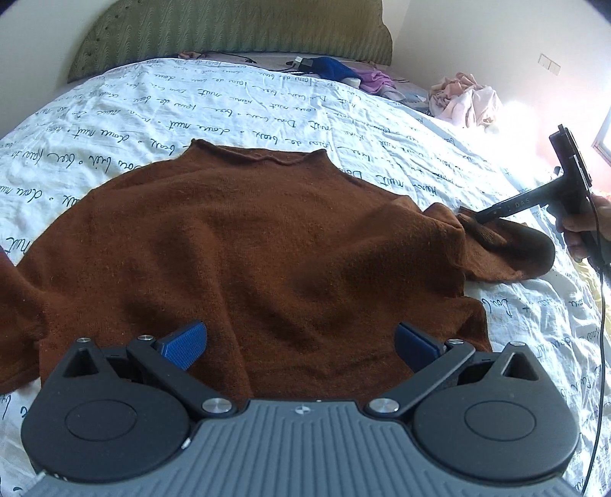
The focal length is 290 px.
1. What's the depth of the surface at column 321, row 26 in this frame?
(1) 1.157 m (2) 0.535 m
(1) 1.157 m
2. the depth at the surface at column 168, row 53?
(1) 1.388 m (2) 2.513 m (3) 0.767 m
(3) 0.767 m
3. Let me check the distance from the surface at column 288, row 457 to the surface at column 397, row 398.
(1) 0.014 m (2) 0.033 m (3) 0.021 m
(2) 0.033 m
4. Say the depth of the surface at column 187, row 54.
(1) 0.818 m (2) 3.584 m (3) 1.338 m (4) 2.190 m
(1) 0.818 m
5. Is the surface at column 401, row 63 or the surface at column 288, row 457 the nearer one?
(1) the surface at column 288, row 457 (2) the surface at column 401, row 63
(1) the surface at column 288, row 457
